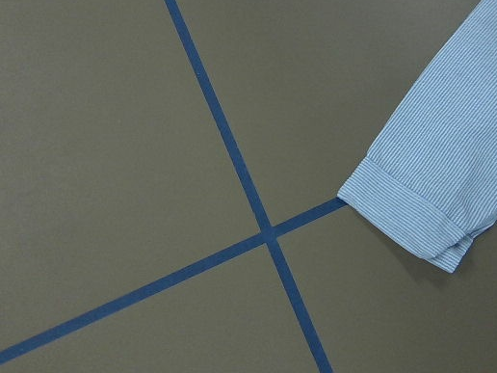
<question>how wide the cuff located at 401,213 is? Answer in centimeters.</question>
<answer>approximately 4.3 centimeters</answer>
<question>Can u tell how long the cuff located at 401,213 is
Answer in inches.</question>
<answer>approximately 4.4 inches</answer>
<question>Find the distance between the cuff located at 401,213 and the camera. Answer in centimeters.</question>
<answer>approximately 38.3 centimeters</answer>
